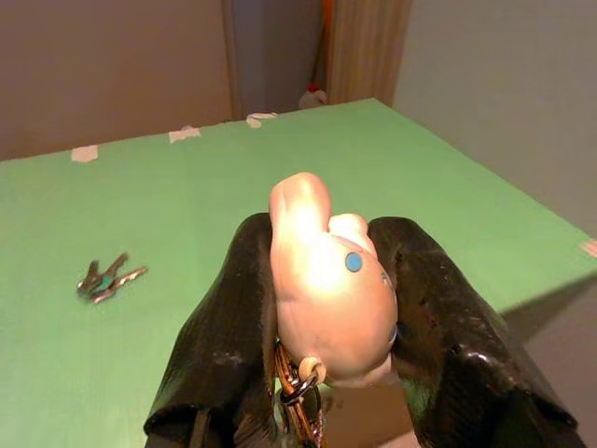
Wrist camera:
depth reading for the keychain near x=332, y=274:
71 mm.
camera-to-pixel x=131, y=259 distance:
343 mm.
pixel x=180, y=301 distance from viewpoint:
308 mm.
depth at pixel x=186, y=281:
324 mm.
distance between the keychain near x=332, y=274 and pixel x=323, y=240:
8 mm.
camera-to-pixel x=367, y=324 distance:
69 mm.
